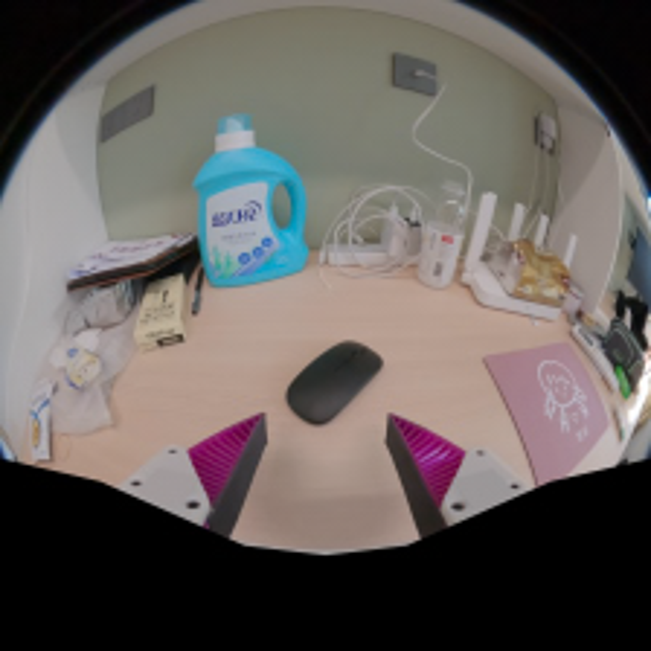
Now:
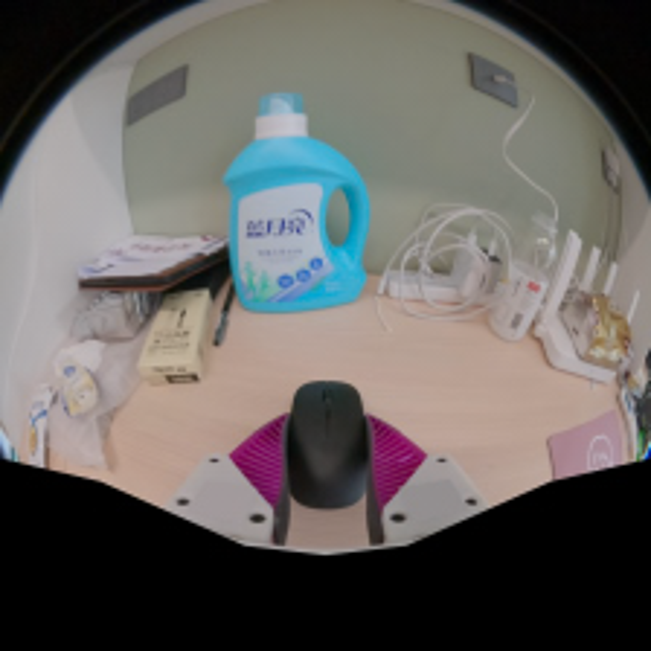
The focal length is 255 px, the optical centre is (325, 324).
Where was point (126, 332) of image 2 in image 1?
[117, 317]
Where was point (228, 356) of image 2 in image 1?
[204, 321]
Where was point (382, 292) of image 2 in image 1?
[322, 262]
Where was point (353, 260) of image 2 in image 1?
[296, 238]
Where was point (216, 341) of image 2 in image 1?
[194, 311]
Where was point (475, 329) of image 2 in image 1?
[403, 282]
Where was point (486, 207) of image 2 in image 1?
[407, 184]
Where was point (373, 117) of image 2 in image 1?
[307, 123]
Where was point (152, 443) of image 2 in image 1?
[150, 392]
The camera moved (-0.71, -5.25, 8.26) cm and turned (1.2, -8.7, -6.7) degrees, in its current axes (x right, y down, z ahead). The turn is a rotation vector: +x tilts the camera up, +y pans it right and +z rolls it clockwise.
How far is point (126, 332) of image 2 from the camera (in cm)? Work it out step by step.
Same point in image 1: (117, 317)
Lens distortion: too large to triangulate
Estimated depth ≈ 27.1 cm
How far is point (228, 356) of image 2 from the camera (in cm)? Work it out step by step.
Same point in image 1: (204, 321)
Lens distortion: too large to triangulate
Estimated depth ≈ 27.7 cm
